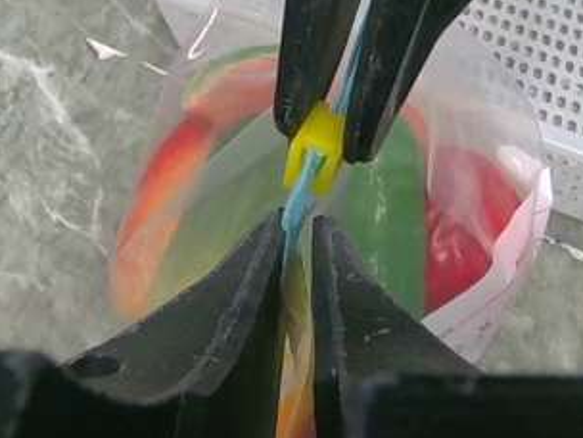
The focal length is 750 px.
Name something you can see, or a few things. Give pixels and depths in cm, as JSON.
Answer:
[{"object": "yellow slider", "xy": [315, 146], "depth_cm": 12.3}]

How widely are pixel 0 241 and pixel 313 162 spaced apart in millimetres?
299

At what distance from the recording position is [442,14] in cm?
12.8

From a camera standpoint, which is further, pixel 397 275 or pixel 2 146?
pixel 2 146

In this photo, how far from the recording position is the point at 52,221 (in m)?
0.392

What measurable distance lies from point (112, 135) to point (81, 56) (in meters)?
0.059

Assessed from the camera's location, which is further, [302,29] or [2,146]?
[2,146]

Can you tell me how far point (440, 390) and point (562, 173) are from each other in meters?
0.354

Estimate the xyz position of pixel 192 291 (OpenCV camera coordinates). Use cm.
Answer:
(-1.3, 1.0, 10.5)

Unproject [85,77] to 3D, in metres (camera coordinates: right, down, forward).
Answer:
(-0.119, -0.082, 0.436)

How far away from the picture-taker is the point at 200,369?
7.9cm

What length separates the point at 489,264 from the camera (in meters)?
0.251

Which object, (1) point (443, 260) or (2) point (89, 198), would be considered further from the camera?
(2) point (89, 198)

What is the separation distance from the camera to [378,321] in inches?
3.68

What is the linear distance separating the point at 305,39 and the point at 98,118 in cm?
33.0

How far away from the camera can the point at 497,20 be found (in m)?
0.485

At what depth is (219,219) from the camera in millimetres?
232

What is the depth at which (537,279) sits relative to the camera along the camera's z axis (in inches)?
15.95
